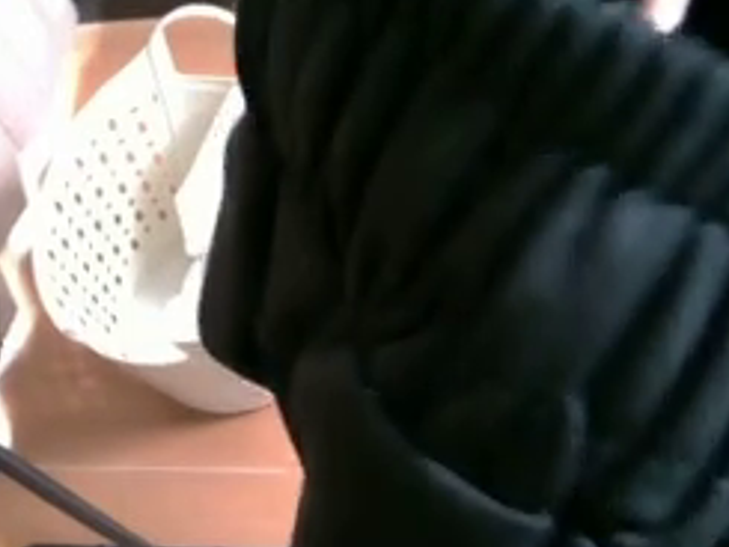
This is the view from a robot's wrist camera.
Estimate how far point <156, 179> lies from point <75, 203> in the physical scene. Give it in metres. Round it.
The actual distance between point <75, 203> and point <156, 179> is close to 0.1 metres.
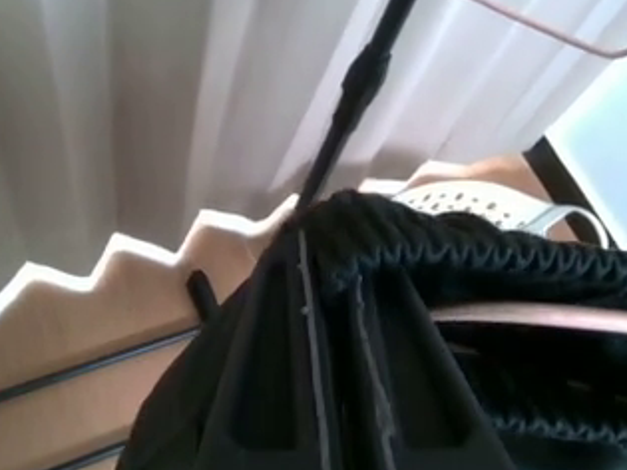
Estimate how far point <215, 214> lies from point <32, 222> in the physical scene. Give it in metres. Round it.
The actual distance between point <32, 222> and point <215, 214> is close to 0.4 metres.
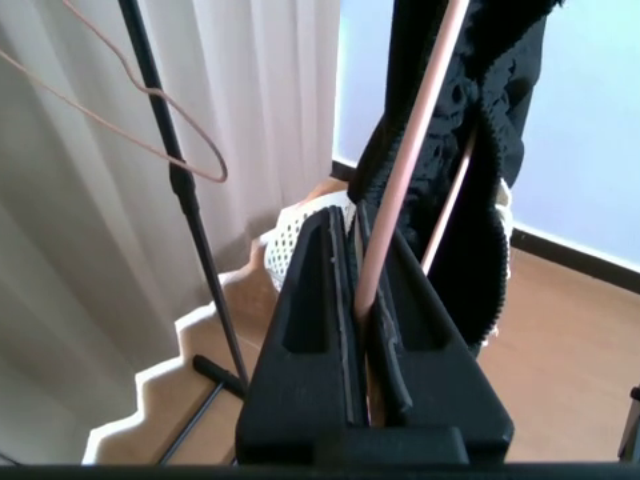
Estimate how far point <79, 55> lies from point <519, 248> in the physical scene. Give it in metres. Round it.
The actual distance between point <519, 248> and point <79, 55> is close to 1.5 metres.
